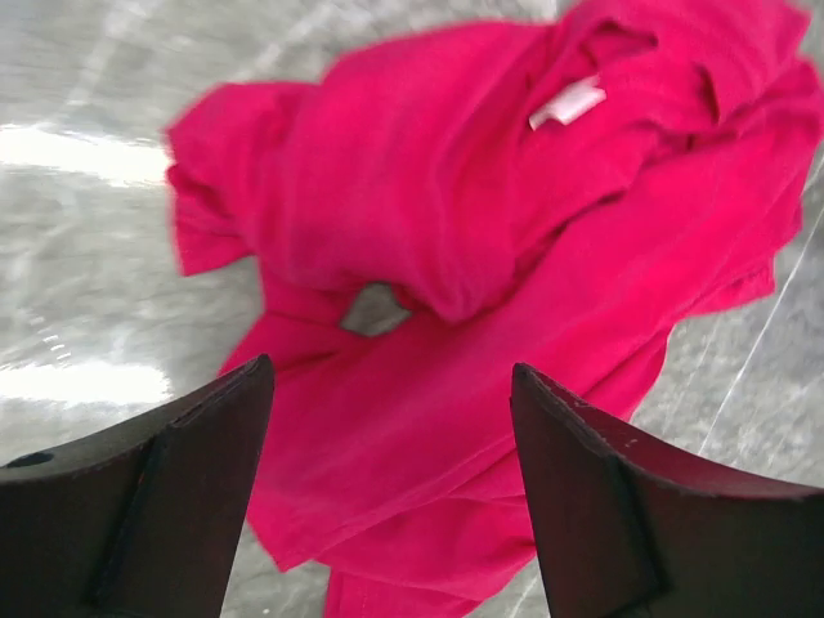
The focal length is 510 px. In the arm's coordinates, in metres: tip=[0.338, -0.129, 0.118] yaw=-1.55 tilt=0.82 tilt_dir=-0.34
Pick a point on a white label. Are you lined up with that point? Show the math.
White label: at (580, 97)
Going straight down, the gripper lands at: (329, 326)
Offset right in the image ~ 0.112 m
Offset up in the image ~ 0.107 m
Image right, in the arm's axes = (cos(yaw), sin(yaw)) = (cos(-1.55), sin(-1.55)) = (0.021, -1.000)
Image up, in the arm's axes = (-sin(yaw), cos(yaw)) = (1.000, 0.021)
Move = offset right * image right + offset up * image up = 0.112 * (0.021, -1.000) + 0.107 * (1.000, 0.021) = (0.109, -0.110) m
Goal = tip + move = (0.338, -0.129) + (0.109, -0.110) = (0.447, -0.239) m
Length of the move = sqrt(0.109**2 + (-0.110)**2) = 0.155 m
Lined up (within 0.02 m)? 0.155 >= 0.02, so no
